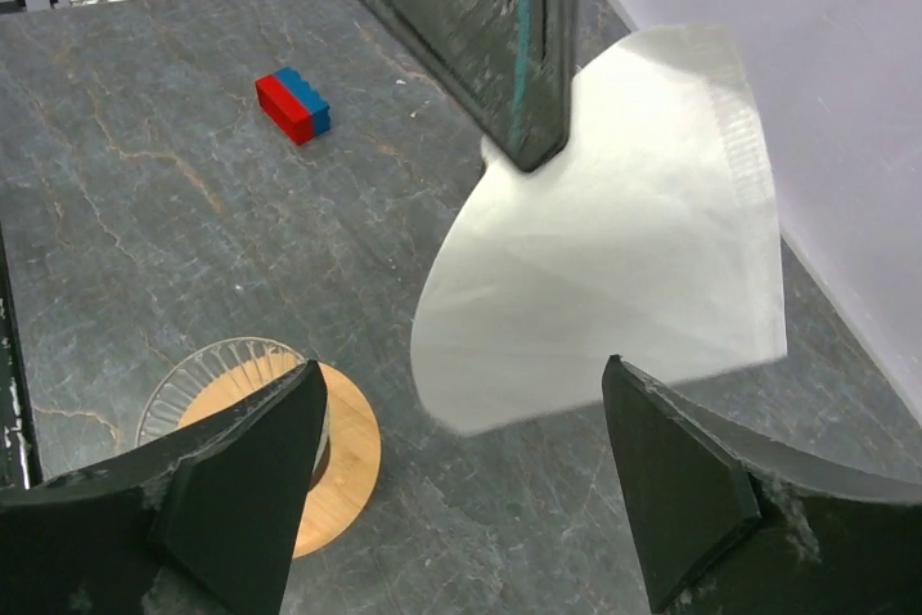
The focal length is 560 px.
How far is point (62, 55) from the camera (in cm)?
53.9
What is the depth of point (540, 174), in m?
0.123
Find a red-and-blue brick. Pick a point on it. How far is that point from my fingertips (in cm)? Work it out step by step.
Where the fingertips would meet: pixel (463, 373), depth ≈ 15.0 cm
Red-and-blue brick: pixel (292, 102), depth ≈ 52.2 cm
Ahead = object depth - fingertip depth = 52.2 - 15.0 = 37.2 cm
Right of the fingertips ≈ -16.5 cm
Down from the fingertips ≈ -21.3 cm
Straight-line distance = sqrt(ahead^2 + right^2 + down^2) = sqrt(37.2^2 + (-16.5)^2 + (-21.3)^2) = 45.9 cm
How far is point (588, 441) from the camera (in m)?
0.462
